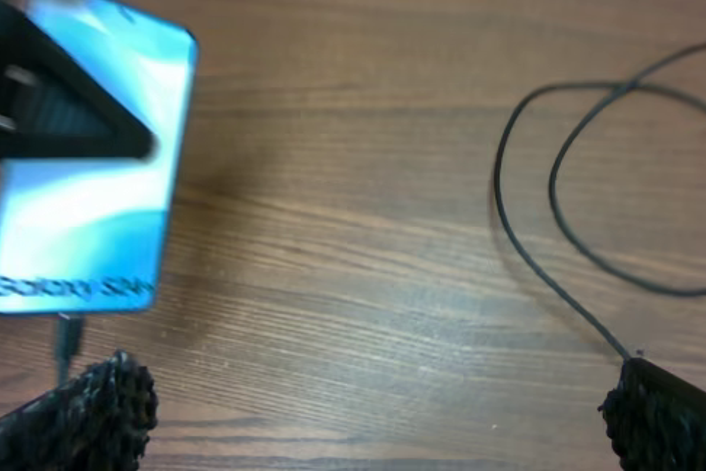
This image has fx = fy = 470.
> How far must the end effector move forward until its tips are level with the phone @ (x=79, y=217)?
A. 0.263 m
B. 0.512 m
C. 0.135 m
C. 0.135 m
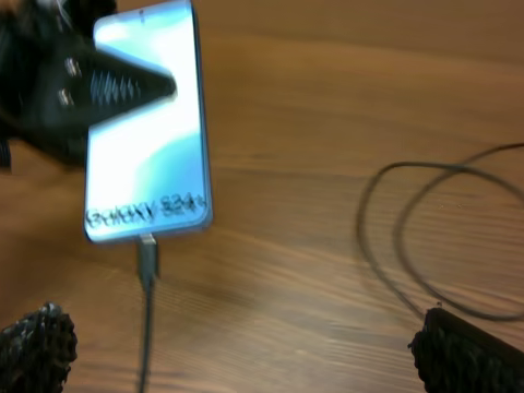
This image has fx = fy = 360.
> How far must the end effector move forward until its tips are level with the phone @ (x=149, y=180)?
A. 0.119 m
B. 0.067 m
A. 0.119 m
